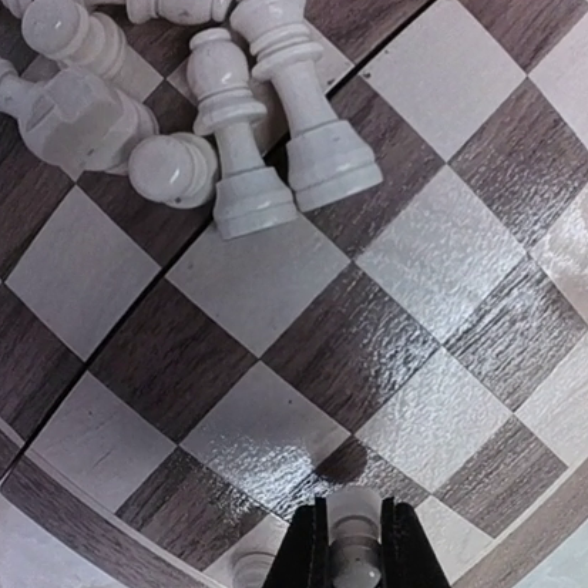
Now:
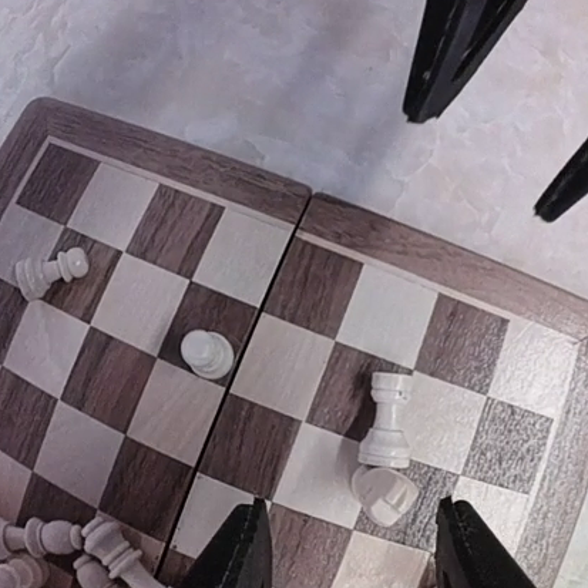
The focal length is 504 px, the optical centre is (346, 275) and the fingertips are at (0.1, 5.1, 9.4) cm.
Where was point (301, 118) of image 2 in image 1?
out of view
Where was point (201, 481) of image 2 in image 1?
[448, 5]
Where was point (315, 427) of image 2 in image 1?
out of view
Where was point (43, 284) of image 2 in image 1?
out of view
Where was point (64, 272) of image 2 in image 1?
out of view
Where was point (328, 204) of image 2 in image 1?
out of view
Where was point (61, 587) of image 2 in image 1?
[135, 92]
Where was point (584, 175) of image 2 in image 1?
out of view
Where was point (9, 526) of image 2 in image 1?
out of view
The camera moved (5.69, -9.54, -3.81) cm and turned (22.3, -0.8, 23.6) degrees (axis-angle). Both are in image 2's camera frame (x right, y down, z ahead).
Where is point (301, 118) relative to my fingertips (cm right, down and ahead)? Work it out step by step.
In image 1: out of view, so can't triangulate
Depth by eye ≈ 23.0 cm
Right of the camera ≈ -2.1 cm
Down from the camera ≈ -7.4 cm
From the fingertips = (right, down, depth) − fingertips = (-2.1, -7.4, 23.0) − (0.1, 5.1, 9.4) = (-2.2, -12.5, 13.6) cm
Between the fingers? no
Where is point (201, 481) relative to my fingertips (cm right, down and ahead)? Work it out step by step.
In image 1: (448, 5)
Lens distortion: too large to triangulate
Depth by eye ≈ 16.0 cm
Right of the camera ≈ -5.0 cm
Down from the camera ≈ 7.2 cm
From the fingertips = (right, down, depth) − fingertips = (-5.0, 7.2, 16.0) − (0.1, 5.1, 9.4) = (-5.1, 2.1, 6.6) cm
Between the fingers? no
